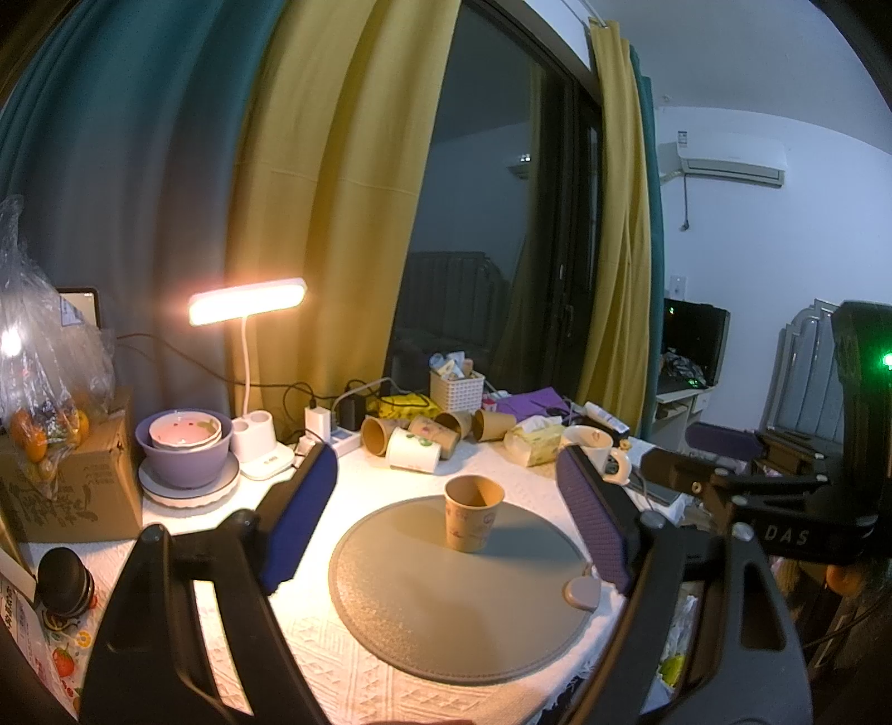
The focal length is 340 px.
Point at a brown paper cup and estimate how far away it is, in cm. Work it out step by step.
Position in the image: (422, 426)
Opposite edges: (410, 423), (454, 448)
Span in the image = sqrt((454 - 410)**2 + (448 - 423)**2) = 51 px
Real span ~ 9.3 cm
Depth = focal length * real span / span in the image = 340 * 9.3 / 51 = 62.0 cm
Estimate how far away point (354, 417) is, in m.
0.633
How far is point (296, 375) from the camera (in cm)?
59.7
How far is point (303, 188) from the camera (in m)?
0.505
